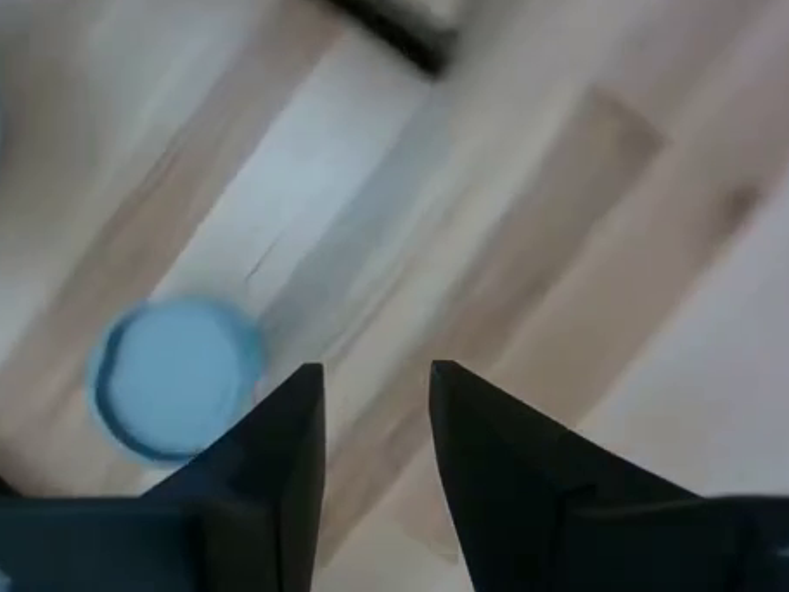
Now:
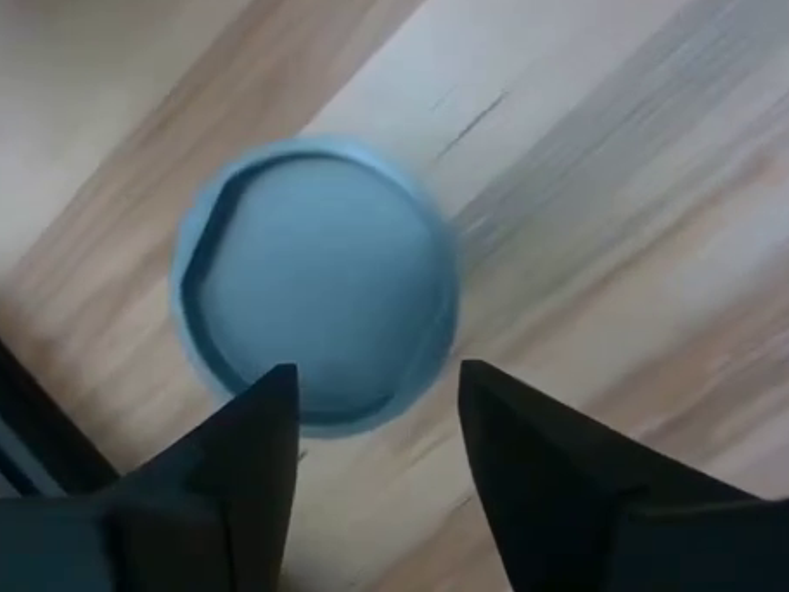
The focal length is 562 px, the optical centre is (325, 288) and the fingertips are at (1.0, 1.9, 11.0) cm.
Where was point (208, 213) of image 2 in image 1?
[104, 347]
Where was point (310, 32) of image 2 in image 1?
[154, 227]
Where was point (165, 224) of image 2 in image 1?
[77, 359]
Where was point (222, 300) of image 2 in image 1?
[120, 401]
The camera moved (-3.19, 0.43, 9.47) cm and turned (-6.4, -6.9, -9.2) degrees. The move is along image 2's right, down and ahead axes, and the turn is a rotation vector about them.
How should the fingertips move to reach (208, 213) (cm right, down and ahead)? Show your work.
Same point in image 1: (104, 347)
Lens distortion: small
Without the rotation = (104, 347) rotated by (6.4, 6.9, 9.2) degrees = (178, 254)
Parallax in y = 254 - 213 = 41 px
Pixels from centre = 254 - 288 = -34 px
Depth = (focal length * move down - pixels from centre * move ahead) / parallax = (562 * 0.43 - (-34) * 9.47) / 41 = (241.66 - (-321.98)) / 41 = 563.64 / 41 = 13.7 cm
Right of the camera = (x - centre x) * depth / focal length = (208 - 325) * 13.7 / 562 = -2.9 cm
Down from the camera = (y - centre y) * depth / focal length = (213 - 288) * 13.7 / 562 = -1.8 cm
From the fingertips = (right, down, depth) - fingertips = (-2.9, -1.8, 13.7) - (1.0, 1.9, 11.0) = (-3.9, -3.7, 2.7) cm
Would the fingertips close on that exact spot? no
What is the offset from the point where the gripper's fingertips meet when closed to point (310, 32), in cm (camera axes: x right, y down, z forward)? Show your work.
Same point in image 1: (154, 227)
Lens distortion: small
Without the rotation = (154, 227) rotated by (6.4, 6.9, 9.2) degrees = (239, 144)
Parallax in y = 144 - 32 = 112 px
Pixels from centre = 144 - 288 = -144 px
Depth = (focal length * move down - pixels from centre * move ahead) / parallax = (562 * 0.43 - (-144) * 9.47) / 112 = (241.66 - (-1363.68)) / 112 = 1605.34 / 112 = 14.3 cm
Right of the camera = (x - centre x) * depth / focal length = (310 - 325) * 14.3 / 562 = -0.4 cm
Down from the camera = (y - centre y) * depth / focal length = (32 - 288) * 14.3 / 562 = -6.5 cm
From the fingertips = (right, down, depth) - fingertips = (-0.4, -6.5, 14.3) - (1.0, 1.9, 11.0) = (-1.4, -8.4, 3.3) cm
Would the fingertips close on that exact spot? no
